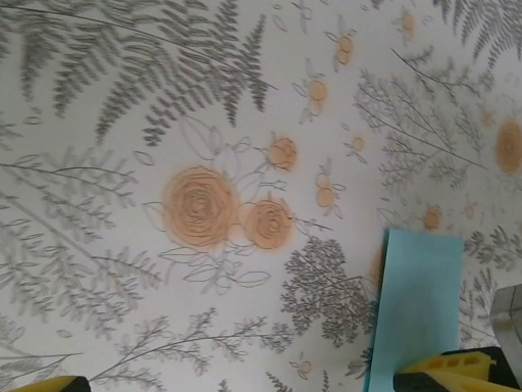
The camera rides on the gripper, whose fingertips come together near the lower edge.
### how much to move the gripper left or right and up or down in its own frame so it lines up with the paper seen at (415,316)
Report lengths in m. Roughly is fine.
right 0.12m, down 0.10m

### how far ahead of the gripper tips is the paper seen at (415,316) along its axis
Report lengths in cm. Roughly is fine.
17cm

